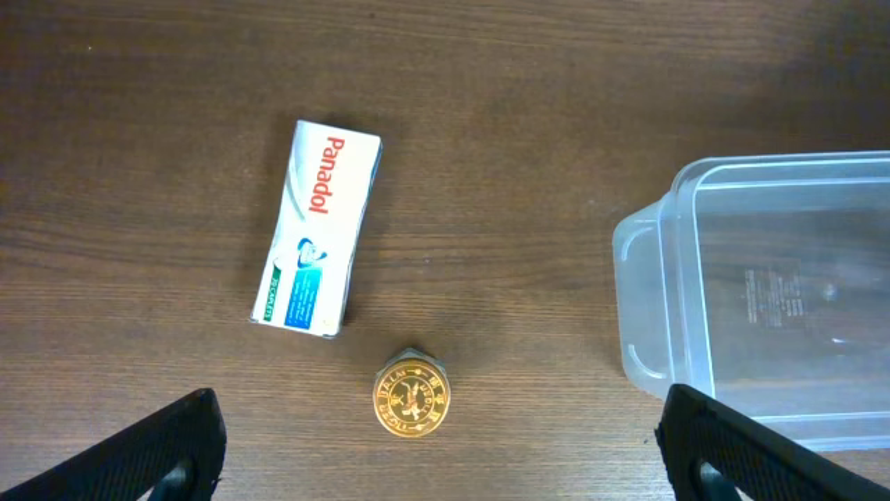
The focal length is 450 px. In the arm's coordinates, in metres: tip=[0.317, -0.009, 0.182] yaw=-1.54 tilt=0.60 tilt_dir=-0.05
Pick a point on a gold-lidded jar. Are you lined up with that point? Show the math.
Gold-lidded jar: pixel (412, 390)
Going straight down, the gripper lands at: (428, 348)
Error right in the picture ≈ -0.009 m
Error up in the picture ≈ -0.018 m
Picture right, in the arm's axes = (cos(yaw), sin(yaw)) = (cos(-1.54), sin(-1.54)) = (0.031, -1.000)
Picture up, in the arm's axes = (-sin(yaw), cos(yaw)) = (1.000, 0.031)
Move = error right · picture right + error up · picture up = -0.009 · (0.031, -1.000) + (-0.018) · (1.000, 0.031) = (-0.018, 0.008) m
Goal = tip + move = (0.317, -0.009) + (-0.018, 0.008) = (0.299, -0.001) m
Distance to move = √((-0.018)² + 0.008²) = 0.01970 m
Lined up (within 0.02 m)? 0.01970 < 0.02, so yes
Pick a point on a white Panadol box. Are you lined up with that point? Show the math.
White Panadol box: pixel (335, 153)
Going straight down, the gripper lands at: (428, 348)
Error right in the picture ≈ -0.058 m
Error up in the picture ≈ 0.114 m
Picture right, in the arm's axes = (cos(yaw), sin(yaw)) = (cos(-1.54), sin(-1.54)) = (0.031, -1.000)
Picture up, in the arm's axes = (-sin(yaw), cos(yaw)) = (1.000, 0.031)
Move = error right · picture right + error up · picture up = -0.058 · (0.031, -1.000) + 0.114 · (1.000, 0.031) = (0.112, 0.062) m
Goal = tip + move = (0.317, -0.009) + (0.112, 0.062) = (0.429, 0.053) m
Distance to move = √(0.112² + 0.062²) = 0.128 m
Lined up (within 0.02 m)? 0.128 ≥ 0.02, so no
